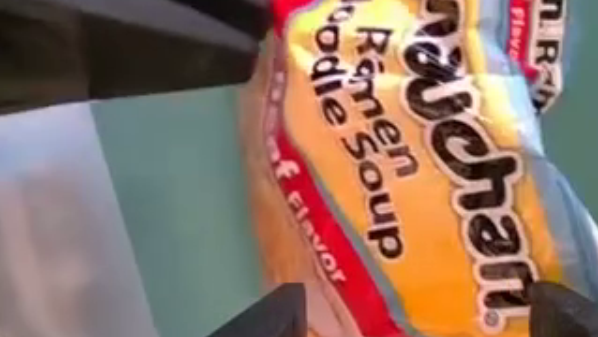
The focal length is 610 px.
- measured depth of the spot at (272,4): 14.6 cm.
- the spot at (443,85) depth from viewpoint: 11.5 cm.
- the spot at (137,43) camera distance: 13.2 cm.
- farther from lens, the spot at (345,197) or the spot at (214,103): The spot at (214,103).
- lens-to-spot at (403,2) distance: 12.5 cm.
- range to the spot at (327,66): 12.9 cm.
